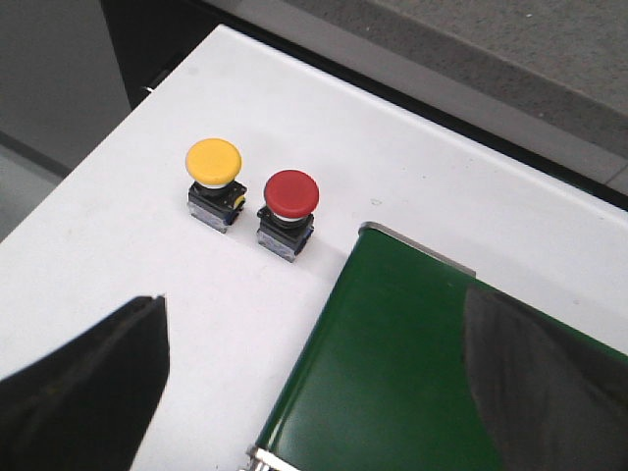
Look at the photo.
Q1. Which side of the image is free of the yellow button at (x=212, y=161), left or right?
A1. right

Q2. Suppose a fan blew on the yellow button at (x=212, y=161) from the side that faces the centre of the picture. Which way would it get pushed, left or right?
A2. left

